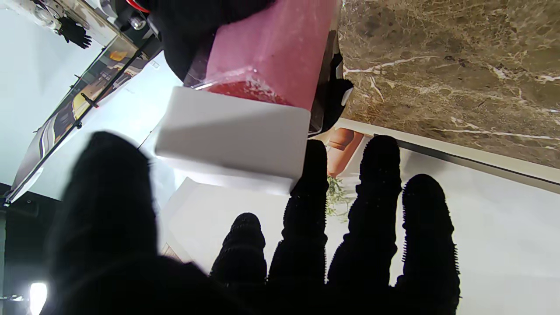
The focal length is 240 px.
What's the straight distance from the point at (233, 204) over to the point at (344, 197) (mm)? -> 404 mm or so.
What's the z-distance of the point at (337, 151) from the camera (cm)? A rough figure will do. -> The camera is 73 cm from the point at (337, 151).
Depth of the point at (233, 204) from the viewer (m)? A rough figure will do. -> Around 0.86 m.
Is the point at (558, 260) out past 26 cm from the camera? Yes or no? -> yes
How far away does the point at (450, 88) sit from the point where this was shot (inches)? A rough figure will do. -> 14 in from the camera.
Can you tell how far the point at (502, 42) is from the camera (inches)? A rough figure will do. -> 10 in, roughly.
